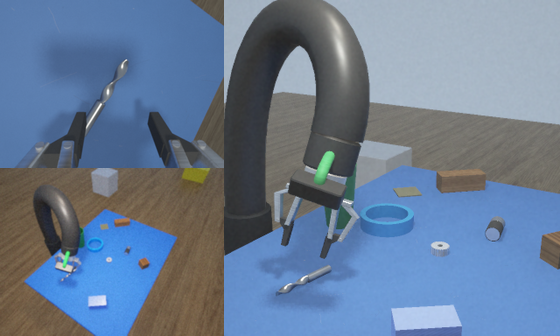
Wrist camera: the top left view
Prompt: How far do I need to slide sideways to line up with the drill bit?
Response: 1.0 cm left

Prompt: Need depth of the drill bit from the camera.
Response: Around 15.1 cm

